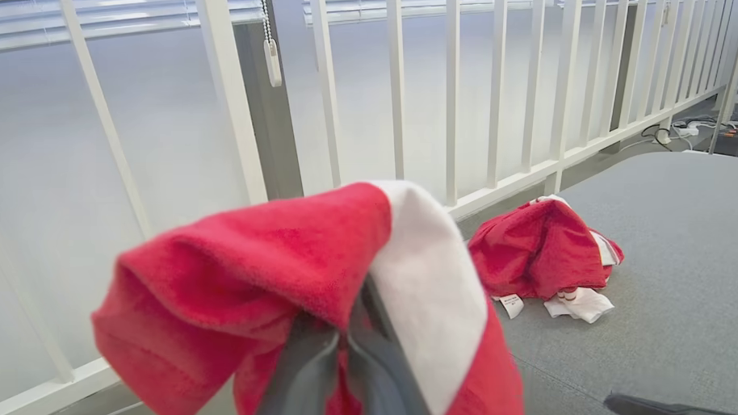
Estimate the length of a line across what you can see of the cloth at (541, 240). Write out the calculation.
Real size ≈ 12.1 cm
Opposite edges: (529, 202), (559, 291)
Size in the image = sqrt((559 - 529)^2 + (291 - 202)^2) = 94 px
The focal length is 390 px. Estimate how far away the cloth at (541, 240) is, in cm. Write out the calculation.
Distance = focal length * real size / size in the image = 390 * 12.1 / 94 = 50.2 cm
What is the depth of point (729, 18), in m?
1.958
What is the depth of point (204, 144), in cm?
91.7
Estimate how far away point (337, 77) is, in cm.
102.9
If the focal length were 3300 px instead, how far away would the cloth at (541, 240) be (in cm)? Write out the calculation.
Distance = focal length * real size / size in the image = 3300 * 12.1 / 94 = 424.8 cm
